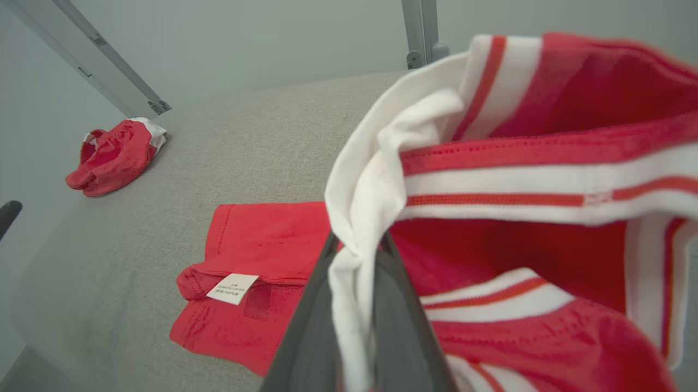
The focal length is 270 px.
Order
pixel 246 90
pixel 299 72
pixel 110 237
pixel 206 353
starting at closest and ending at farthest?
pixel 206 353 → pixel 110 237 → pixel 299 72 → pixel 246 90

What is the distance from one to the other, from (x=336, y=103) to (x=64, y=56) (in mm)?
987

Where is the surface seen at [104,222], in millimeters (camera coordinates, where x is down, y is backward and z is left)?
(42, -401, 377)

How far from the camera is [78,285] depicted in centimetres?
34.7

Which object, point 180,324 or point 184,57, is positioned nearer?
point 180,324

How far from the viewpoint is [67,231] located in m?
0.43

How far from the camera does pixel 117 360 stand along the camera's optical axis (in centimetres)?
27.1

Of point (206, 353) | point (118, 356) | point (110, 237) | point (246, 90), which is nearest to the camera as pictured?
point (206, 353)

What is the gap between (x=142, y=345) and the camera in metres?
0.27

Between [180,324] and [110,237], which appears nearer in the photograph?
[180,324]

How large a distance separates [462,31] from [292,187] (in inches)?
22.92

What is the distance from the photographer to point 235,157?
374mm

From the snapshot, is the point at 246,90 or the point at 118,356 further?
the point at 246,90

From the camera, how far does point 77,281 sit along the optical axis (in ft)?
1.16

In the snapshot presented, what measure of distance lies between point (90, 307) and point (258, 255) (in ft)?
0.86

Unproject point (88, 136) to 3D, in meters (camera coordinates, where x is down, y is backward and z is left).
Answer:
(-0.111, -0.492, 0.498)

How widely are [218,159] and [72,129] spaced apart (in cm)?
81.4

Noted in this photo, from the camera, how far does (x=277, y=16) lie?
68.4cm

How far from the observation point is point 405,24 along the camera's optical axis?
0.63 m

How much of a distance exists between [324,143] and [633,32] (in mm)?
694

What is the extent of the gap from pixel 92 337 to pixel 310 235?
29.6 cm

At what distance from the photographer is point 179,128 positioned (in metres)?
0.50

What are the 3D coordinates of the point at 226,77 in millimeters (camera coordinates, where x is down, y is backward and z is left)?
(-392, -888, 409)
